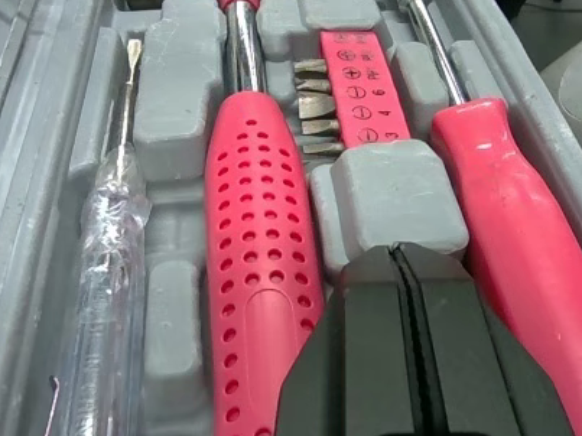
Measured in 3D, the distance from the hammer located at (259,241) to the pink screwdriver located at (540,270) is 50 mm.
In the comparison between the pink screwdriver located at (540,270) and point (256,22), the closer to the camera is the pink screwdriver located at (540,270).
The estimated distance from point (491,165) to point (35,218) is 89 mm.
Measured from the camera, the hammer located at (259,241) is 105 mm away.
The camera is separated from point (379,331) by 67 mm.
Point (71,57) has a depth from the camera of 137 mm.
